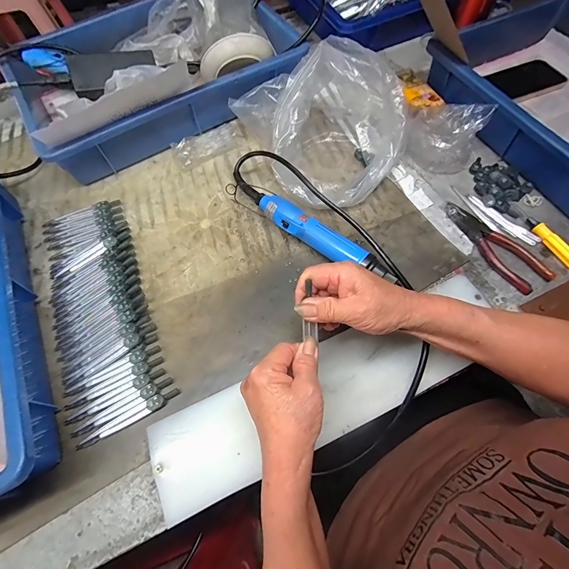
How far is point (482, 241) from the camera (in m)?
0.410
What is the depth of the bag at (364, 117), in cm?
46.7
